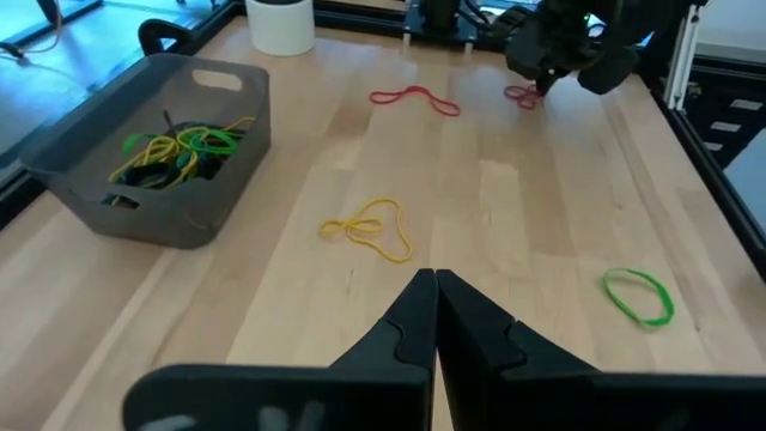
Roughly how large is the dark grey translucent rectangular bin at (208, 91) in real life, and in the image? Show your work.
Physical size ≈ 21.9 cm
Edges: (84, 222), (267, 74)
Size in the image = sqrt((267 - 84)^2 + (222 - 74)^2) = 235 px
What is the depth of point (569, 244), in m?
0.385
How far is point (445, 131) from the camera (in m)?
0.501
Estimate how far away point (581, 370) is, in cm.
5.6
